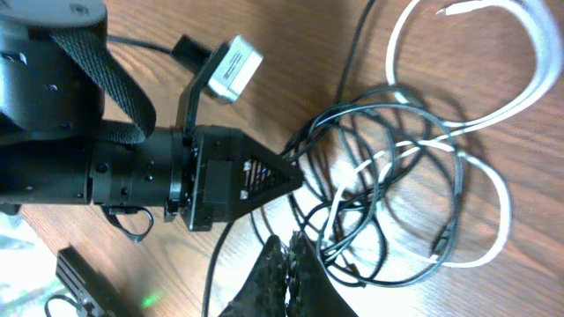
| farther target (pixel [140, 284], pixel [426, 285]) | pixel [140, 284] |
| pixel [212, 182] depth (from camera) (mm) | 173 |
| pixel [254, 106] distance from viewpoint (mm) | 316 |
